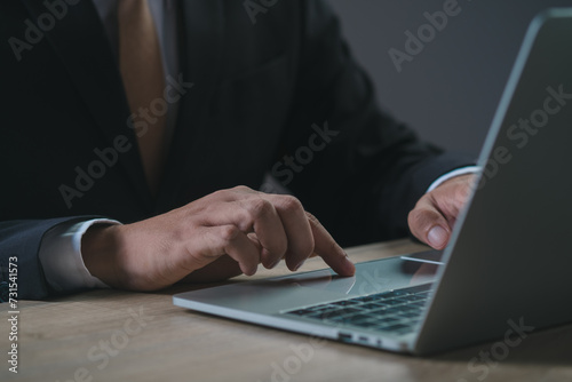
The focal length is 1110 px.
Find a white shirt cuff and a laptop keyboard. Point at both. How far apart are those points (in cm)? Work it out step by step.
White shirt cuff: pixel (68, 257), depth ≈ 102.6 cm
Laptop keyboard: pixel (374, 310), depth ≈ 85.0 cm
Gap across the image ≈ 27.0 cm
Depth gap = 102.6 - 85.0 = 17.6 cm
Straight-line distance = √(gap across the image² + depth gap²) = √(27.0² + 17.6²) = 32.2 cm
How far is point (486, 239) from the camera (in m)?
0.769
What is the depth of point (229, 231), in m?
0.959
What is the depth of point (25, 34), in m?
1.308
